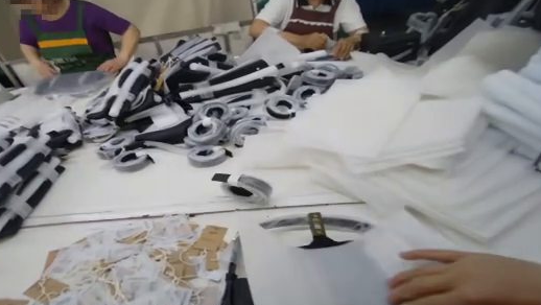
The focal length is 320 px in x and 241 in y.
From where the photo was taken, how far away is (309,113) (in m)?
0.723

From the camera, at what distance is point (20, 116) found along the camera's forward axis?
1.120m

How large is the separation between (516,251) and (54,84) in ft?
5.873

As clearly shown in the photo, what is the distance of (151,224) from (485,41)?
37.18 inches

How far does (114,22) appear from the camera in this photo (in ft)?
4.975

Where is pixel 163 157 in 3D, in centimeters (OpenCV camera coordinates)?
(-27.1, 1.9, 78.1)

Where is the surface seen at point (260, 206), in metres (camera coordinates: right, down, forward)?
(-0.021, 0.135, 0.595)

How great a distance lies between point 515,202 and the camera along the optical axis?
521mm

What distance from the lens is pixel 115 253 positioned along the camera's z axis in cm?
48.3

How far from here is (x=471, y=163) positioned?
0.581 m

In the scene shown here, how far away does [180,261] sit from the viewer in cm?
46.8

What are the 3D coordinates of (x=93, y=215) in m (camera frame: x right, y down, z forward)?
(-0.358, 0.168, 0.599)

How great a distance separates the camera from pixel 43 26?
55.44 inches

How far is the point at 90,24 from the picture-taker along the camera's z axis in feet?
4.816

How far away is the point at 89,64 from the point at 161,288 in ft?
5.144
